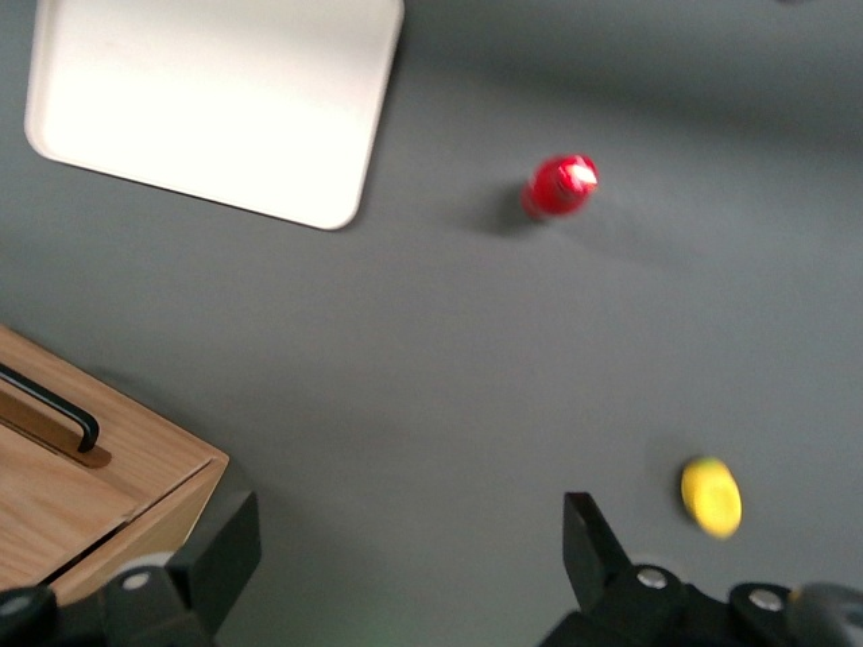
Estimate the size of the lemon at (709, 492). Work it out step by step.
Real span ≈ 9.1 cm
Endpoints: (698, 458), (725, 538)
Apparent span = √((725 − 698)² + (538 − 458)²) = 84 px
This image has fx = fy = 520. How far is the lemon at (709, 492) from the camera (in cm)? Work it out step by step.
Depth = focal length × real span ÷ apparent span = 520 × 9.1 ÷ 84 = 56.3 cm
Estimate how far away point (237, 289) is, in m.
0.595
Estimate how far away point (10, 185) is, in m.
0.589
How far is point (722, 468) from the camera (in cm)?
57.9
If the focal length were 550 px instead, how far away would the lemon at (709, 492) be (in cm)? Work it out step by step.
Depth = focal length × real span ÷ apparent span = 550 × 9.1 ÷ 84 = 59.6 cm
